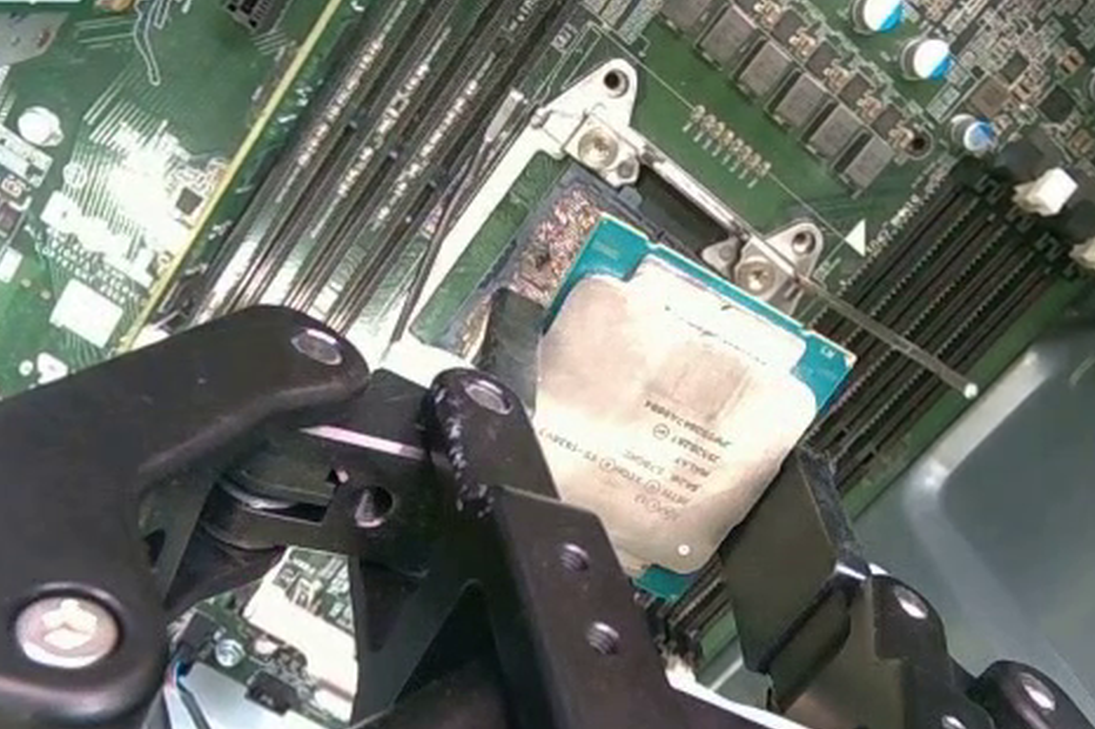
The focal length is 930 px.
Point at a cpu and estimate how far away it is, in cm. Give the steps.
Position in the image: (687, 424)
Edge pixels: (544, 331), (770, 484)
Apparent span = sqrt((770 - 544)^2 + (484 - 331)^2) = 273 px
Physical span: about 4.3 cm
Depth = focal length * physical span / apparent span = 930 * 4.3 / 273 = 14.6 cm
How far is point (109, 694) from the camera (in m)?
0.061
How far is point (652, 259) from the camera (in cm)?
14.7
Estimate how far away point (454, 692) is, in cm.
7.7
